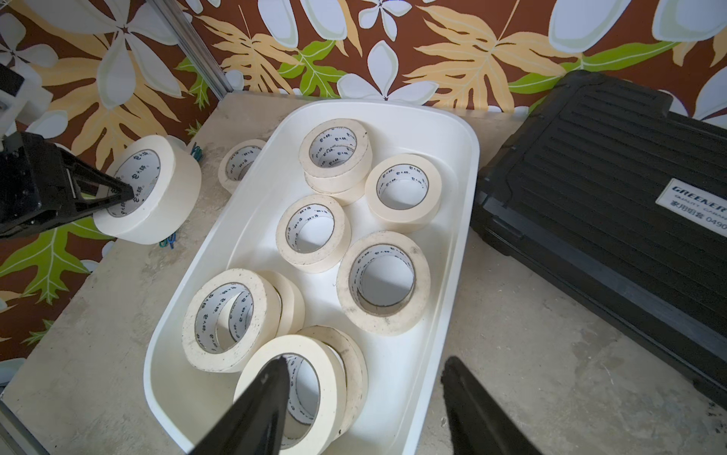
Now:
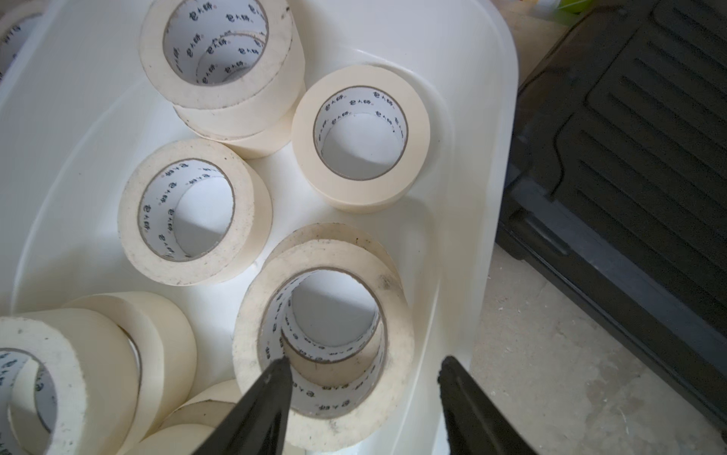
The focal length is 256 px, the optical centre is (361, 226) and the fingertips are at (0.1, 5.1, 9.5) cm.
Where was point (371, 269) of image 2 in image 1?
[407, 244]
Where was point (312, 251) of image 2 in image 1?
[376, 236]
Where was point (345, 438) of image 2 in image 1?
[393, 327]
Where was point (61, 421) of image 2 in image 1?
[254, 315]
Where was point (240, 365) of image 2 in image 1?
[340, 290]
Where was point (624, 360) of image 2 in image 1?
[601, 328]
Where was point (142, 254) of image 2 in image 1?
[286, 249]
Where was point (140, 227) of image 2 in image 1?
[286, 237]
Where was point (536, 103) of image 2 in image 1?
[495, 162]
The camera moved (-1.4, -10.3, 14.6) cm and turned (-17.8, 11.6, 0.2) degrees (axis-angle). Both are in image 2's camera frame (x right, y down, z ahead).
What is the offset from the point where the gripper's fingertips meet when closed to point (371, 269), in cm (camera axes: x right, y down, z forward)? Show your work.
Same point in image 1: (407, 244)
Lens distortion: small
Corrected for the turn = (407, 244) rotated by (17.8, -11.6, -0.2) degrees = (355, 163)
Disparity in y = 163 - 269 = -106 px
Pixels from centre = 163 - 226 = -63 px
Depth = (focal length * move down - pixels from centre * move ahead) / disparity = (256 * (-10.3) - (-63) * 14.6) / (-106) = (-2636.8 - (-919.8)) / (-106) = -1717 / (-106) = 16.2 cm
Right of the camera ~ 0.6 cm
Down from the camera ~ 2.5 cm
Offset = (right, down, depth) - fingertips = (0.6, 2.5, 16.2) - (0.1, 5.1, 9.5) = (0.5, -2.6, 6.7) cm
Between the fingers? no
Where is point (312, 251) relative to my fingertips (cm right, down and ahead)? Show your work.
Same point in image 1: (376, 236)
Lens distortion: small
Corrected for the turn = (376, 236) rotated by (17.8, -11.6, -0.2) degrees = (323, 154)
Disparity in y = 154 - 251 = -97 px
Pixels from centre = 154 - 226 = -72 px
Depth = (focal length * move down - pixels from centre * move ahead) / disparity = (256 * (-10.3) - (-72) * 14.6) / (-97) = (-2636.8 - (-1051.2)) / (-97) = -1585.6 / (-97) = 16.3 cm
Right of the camera = (x - centre x) * depth / focal length = (312 - 361) * 16.3 / 256 = -3.1 cm
Down from the camera = (y - centre y) * depth / focal length = (251 - 226) * 16.3 / 256 = 1.6 cm
Offset = (right, down, depth) - fingertips = (-3.1, 1.6, 16.3) - (0.1, 5.1, 9.5) = (-3.2, -3.5, 6.8) cm
Between the fingers? no
